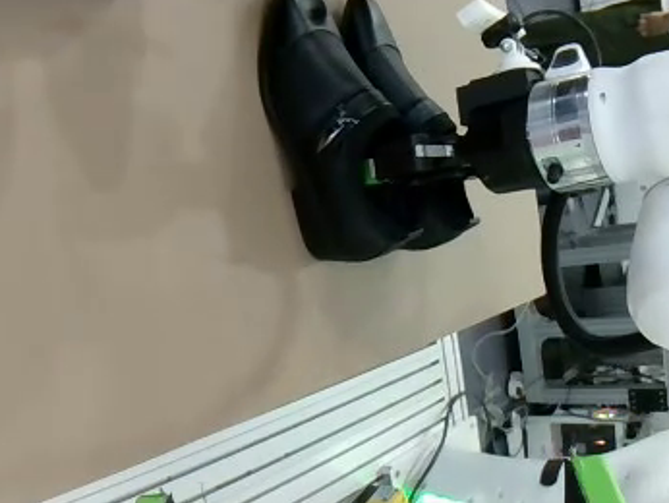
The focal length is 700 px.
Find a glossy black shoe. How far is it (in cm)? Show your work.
Position in the image: (325, 109)
Opposite edges: (275, 133), (385, 100)
Apparent size = √((385 - 275)² + (133 - 100)²) = 115 px
Physical size ≈ 10.1 cm
Distance = focal length · physical size / apparent size = 700 · 10.1 / 115 = 61.5 cm
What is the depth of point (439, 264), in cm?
82.6
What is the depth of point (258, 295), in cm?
59.5
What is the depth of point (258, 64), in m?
0.602
